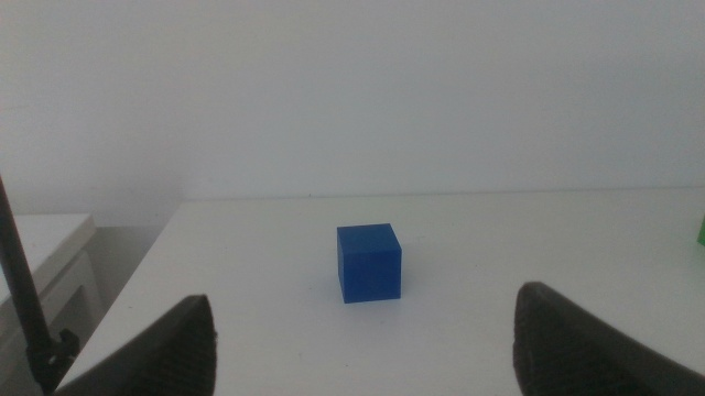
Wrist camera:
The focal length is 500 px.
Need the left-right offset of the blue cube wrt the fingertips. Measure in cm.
right: 1.2
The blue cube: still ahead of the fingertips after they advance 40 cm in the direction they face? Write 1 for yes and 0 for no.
0
